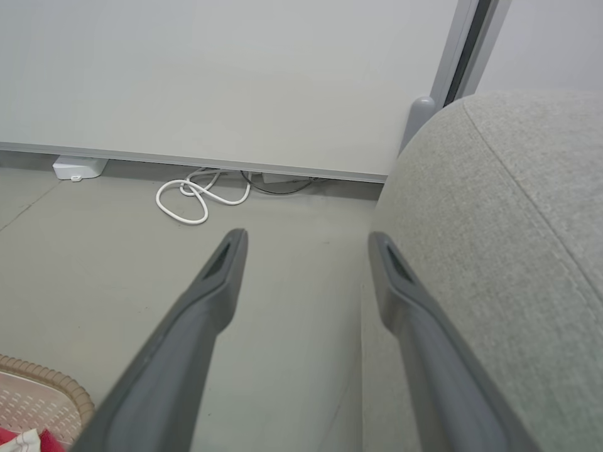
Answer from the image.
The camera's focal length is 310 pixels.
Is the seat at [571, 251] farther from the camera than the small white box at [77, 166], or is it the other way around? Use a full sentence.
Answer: Of the seat at [571, 251] and the small white box at [77, 166], the more remote from the camera is the small white box.
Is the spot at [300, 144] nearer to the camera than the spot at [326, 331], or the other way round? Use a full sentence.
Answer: When the spot at [326, 331] and the spot at [300, 144] are compared by distance to the camera, the closer is the spot at [326, 331].
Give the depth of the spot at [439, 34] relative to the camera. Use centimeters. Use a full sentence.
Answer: The photo places the spot at [439, 34] at a depth of 45.7 cm.
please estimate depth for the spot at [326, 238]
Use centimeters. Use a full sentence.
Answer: The estimated depth of the spot at [326, 238] from the camera is 60.2 cm.
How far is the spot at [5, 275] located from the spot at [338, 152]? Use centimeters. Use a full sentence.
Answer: Going straight from the spot at [5, 275] to the spot at [338, 152] covers 61.3 cm.
